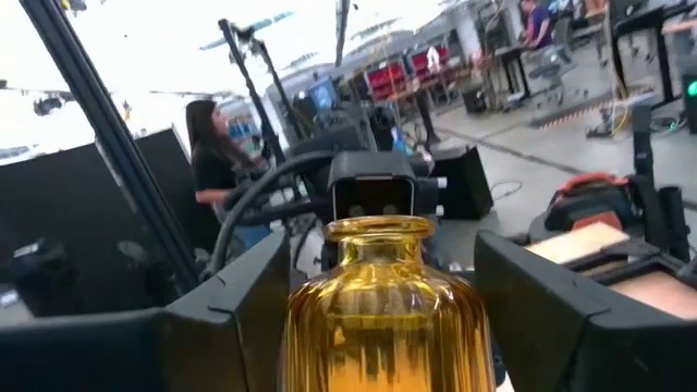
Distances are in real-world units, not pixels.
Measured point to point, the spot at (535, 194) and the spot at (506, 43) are 293 centimetres apart.
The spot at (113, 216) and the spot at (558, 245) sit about 273 centimetres from each other.
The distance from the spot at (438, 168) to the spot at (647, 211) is 162 centimetres.
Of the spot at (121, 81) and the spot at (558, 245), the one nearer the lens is the spot at (558, 245).
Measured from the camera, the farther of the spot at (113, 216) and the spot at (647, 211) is the spot at (113, 216).
